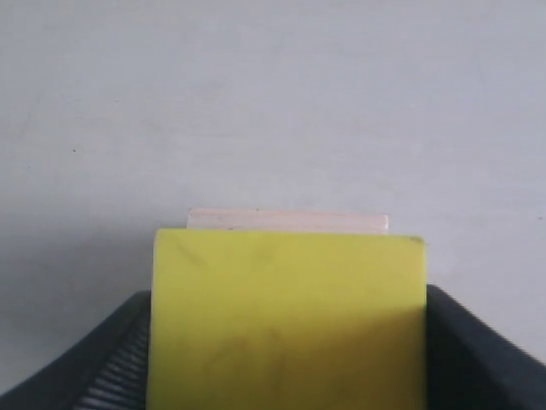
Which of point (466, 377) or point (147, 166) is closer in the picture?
point (466, 377)

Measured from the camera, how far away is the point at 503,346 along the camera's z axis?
0.269ft

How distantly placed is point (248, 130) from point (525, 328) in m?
0.18

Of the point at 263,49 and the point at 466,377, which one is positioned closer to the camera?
the point at 466,377

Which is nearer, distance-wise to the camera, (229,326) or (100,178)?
(229,326)

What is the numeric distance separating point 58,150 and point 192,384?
8.94 inches

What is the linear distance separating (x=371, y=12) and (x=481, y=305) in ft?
0.57

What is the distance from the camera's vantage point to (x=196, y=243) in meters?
0.10

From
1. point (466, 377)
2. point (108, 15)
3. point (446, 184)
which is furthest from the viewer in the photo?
point (108, 15)

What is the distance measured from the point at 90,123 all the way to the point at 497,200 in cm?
23.3

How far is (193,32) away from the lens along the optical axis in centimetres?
29.0

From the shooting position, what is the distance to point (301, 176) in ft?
0.90

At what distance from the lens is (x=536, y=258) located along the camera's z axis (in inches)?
10.27

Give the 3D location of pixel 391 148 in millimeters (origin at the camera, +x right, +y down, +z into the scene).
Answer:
(66, -32, 273)

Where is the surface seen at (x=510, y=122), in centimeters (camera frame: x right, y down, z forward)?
(13.1, -4.6, 27.0)

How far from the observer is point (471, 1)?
280 mm

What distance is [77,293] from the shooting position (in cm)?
27.5

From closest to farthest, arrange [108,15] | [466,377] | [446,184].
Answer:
1. [466,377]
2. [446,184]
3. [108,15]

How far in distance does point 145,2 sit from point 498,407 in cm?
29.0

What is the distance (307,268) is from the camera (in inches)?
3.92

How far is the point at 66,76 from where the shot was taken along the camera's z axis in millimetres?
291

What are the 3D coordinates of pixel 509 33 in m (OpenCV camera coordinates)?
(0.134, -0.097, 0.276)

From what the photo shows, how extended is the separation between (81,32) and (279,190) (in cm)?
15.3
